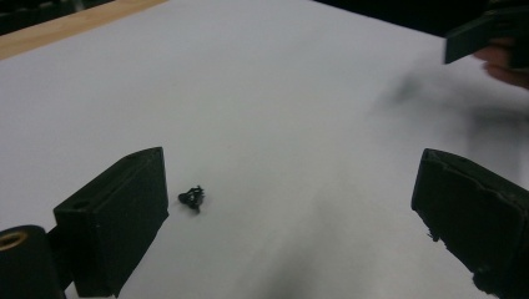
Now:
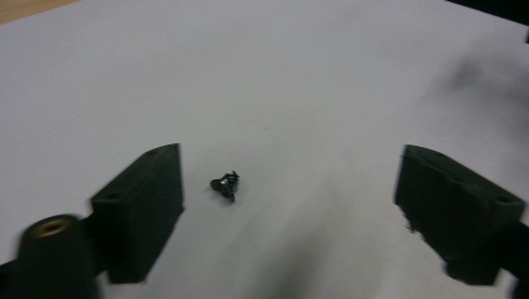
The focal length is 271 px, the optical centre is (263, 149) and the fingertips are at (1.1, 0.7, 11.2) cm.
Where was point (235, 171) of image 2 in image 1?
[200, 185]
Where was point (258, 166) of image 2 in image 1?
[223, 180]
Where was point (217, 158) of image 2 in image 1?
[185, 175]
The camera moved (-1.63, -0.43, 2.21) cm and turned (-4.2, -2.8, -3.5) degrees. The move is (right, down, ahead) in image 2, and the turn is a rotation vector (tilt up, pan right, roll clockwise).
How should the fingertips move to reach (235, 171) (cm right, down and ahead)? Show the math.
In image 1: (200, 185)
Lens distortion: small
Corrected for the turn = (200, 185) rotated by (4.2, 2.8, 3.5) degrees = (213, 161)
Shift in x = 213 − 235 = -22 px
Pixels from centre = 213 − 263 = -50 px
Depth = (focal length × move right − pixels from centre × move ahead) ÷ shift = (271 × (-1.63) − (-50) × 2.21) ÷ (-22) = (-441.73 − (-110.5)) ÷ (-22) = -331.23 ÷ (-22) = 15.1 cm
Right of the camera = (x − centre x) × depth ÷ focal length = (235 − 263) × 15.1 ÷ 271 = -1.6 cm
Down from the camera = (y − centre y) × depth ÷ focal length = (171 − 149) × 15.1 ÷ 271 = 1.2 cm
Offset = (right, down, depth) − fingertips = (-1.6, 1.2, 15.1) − (1.1, 0.7, 11.2) = (-2.7, 0.5, 3.9) cm
If I closed now, would that point be between the fingertips? no
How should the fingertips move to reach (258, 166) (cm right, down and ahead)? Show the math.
In image 1: (223, 180)
Lens distortion: small
Corrected for the turn = (223, 180) rotated by (4.2, 2.8, 3.5) degrees = (235, 158)
Shift in x = 235 − 258 = -23 px
Pixels from centre = 235 − 263 = -28 px
Depth = (focal length × move right − pixels from centre × move ahead) ÷ shift = (271 × (-1.63) − (-28) × 2.21) ÷ (-23) = (-441.73 − (-61.88)) ÷ (-23) = -379.85 ÷ (-23) = 16.5 cm
Right of the camera = (x − centre x) × depth ÷ focal length = (258 − 263) × 16.5 ÷ 271 = -0.3 cm
Down from the camera = (y − centre y) × depth ÷ focal length = (166 − 149) × 16.5 ÷ 271 = 1.0 cm
Offset = (right, down, depth) − fingertips = (-0.3, 1.0, 16.5) − (1.1, 0.7, 11.2) = (-1.4, 0.3, 5.3) cm
If I closed now, would that point be between the fingertips? no
